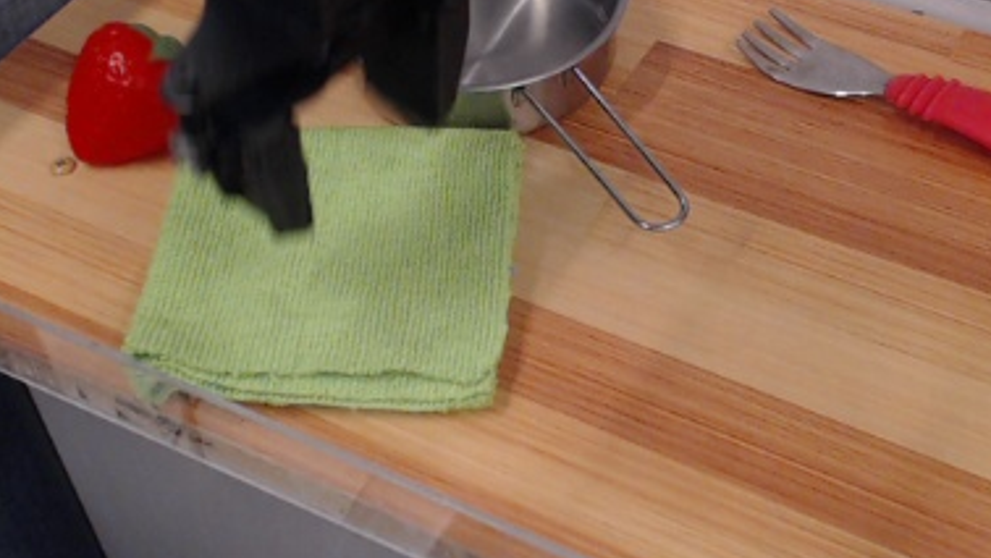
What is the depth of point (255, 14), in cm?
38.7
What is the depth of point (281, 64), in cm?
38.0
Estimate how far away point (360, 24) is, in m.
0.391
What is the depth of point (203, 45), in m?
0.379
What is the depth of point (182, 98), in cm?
36.9
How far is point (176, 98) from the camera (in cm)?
36.9
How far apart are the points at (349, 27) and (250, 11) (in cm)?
2.4
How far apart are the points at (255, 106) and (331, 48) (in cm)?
2.7
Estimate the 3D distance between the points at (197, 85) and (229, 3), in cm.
2.7
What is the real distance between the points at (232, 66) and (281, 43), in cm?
1.4
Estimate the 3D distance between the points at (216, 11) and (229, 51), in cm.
1.4
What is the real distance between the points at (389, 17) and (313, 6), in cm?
4.4
